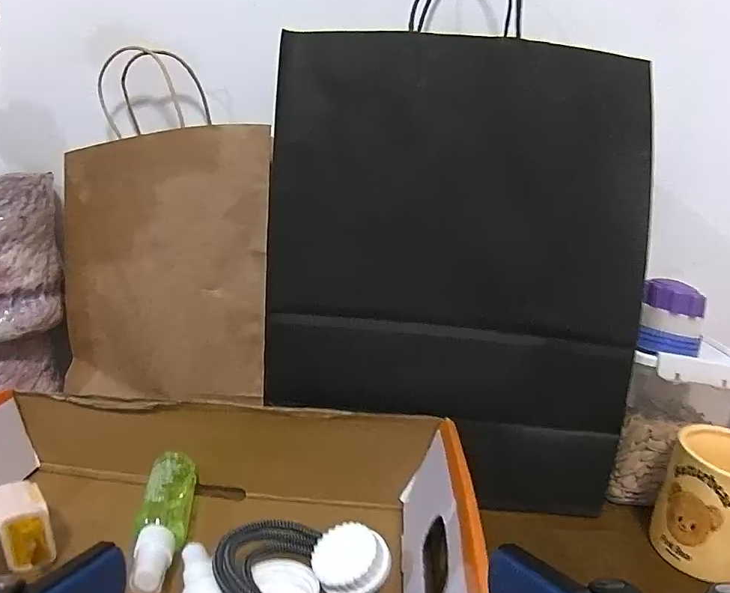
* **black paper bag position in the image:** <457, 220>
* **pixel of the yellow bear mug:** <728, 509>
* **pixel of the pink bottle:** no pink bottle in view
